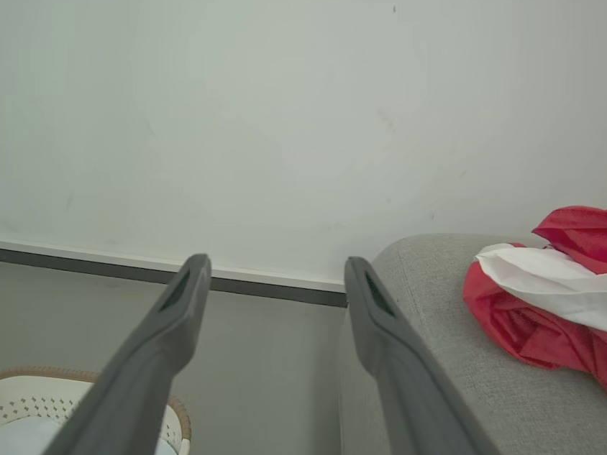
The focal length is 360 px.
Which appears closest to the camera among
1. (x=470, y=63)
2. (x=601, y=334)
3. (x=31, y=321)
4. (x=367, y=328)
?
(x=367, y=328)

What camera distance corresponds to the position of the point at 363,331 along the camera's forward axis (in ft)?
0.286

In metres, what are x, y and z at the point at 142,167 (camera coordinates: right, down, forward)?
(-0.325, -0.122, 0.685)

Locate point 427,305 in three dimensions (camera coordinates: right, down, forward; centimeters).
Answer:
(11.9, 7.6, 34.4)

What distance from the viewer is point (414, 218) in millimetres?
708

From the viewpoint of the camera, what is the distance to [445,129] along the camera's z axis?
2.046 ft

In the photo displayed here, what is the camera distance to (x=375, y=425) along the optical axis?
0.305 metres

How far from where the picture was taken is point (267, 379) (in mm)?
624

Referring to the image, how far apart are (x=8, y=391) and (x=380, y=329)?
21.90 inches

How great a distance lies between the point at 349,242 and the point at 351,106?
0.887ft

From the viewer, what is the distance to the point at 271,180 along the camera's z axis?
685mm

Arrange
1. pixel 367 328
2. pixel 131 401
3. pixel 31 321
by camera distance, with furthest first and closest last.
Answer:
pixel 31 321, pixel 367 328, pixel 131 401

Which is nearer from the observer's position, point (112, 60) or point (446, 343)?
point (446, 343)

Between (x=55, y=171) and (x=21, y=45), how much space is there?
0.779ft

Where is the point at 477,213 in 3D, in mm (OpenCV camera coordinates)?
(334, -28, 694)

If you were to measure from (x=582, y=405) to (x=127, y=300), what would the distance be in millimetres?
790

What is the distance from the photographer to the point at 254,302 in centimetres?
80.3

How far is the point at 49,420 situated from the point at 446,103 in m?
0.777

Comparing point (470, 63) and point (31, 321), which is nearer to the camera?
point (470, 63)

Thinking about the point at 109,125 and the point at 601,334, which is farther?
the point at 109,125

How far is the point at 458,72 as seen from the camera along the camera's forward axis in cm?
58.1

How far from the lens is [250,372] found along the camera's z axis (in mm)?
633

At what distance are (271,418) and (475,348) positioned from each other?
1.318 ft
